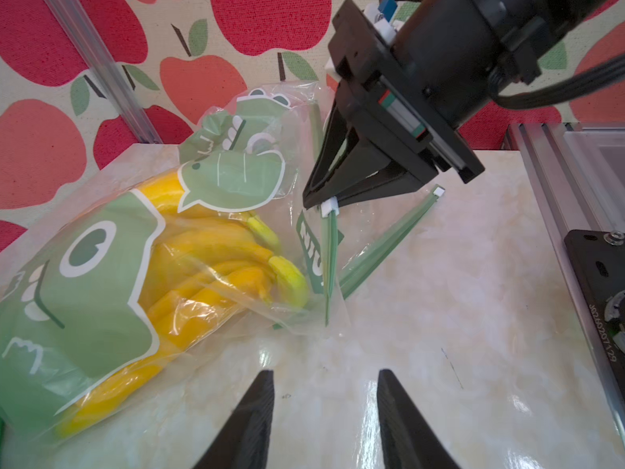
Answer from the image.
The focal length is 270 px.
Measure the straight-line distance from the spot at (618, 265) to the spot at (277, 378).
A. 169 millimetres
B. 92 millimetres
C. 567 millimetres
D. 309 millimetres
Answer:
D
Pick the farther one: the spot at (277, 378) or the spot at (240, 444).
A. the spot at (277, 378)
B. the spot at (240, 444)
Answer:
A
Is the spot at (485, 372) less than 300 millimetres away from where the picture was taken?
A. No
B. Yes
Answer:
B
From where this photo was taken, how far away is the spot at (560, 365)?
A. 189 millimetres
B. 285 millimetres
Answer:
A
Find the distance between the spot at (197, 29) and the camera.
A. 292 millimetres
B. 442 millimetres
Answer:
B
Given 400 millimetres, is the spot at (494, 330) nearer the camera than that?
A. Yes
B. No
Answer:
A
